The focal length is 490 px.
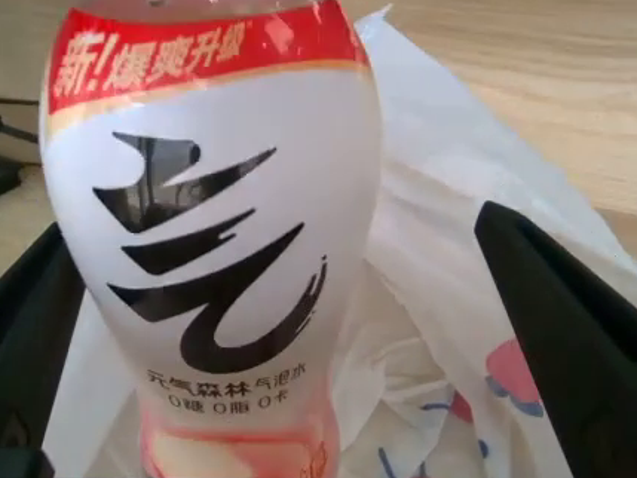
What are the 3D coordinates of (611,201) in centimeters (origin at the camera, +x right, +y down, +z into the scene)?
(16.9, -2.2, 30.5)

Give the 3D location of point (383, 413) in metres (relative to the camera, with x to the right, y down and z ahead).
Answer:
(0.022, 0.061, 0.172)

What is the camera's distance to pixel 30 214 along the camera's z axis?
0.295m

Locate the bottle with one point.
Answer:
(214, 269)

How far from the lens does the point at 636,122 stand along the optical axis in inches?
10.75

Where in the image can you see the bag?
[481,328]

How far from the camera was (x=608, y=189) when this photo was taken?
30.1 centimetres

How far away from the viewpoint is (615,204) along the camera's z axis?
0.997 feet

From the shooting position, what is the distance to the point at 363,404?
0.174 metres

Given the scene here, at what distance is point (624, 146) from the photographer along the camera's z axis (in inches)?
11.12

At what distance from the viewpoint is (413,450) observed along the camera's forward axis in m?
0.168

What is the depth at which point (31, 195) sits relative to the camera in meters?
0.314
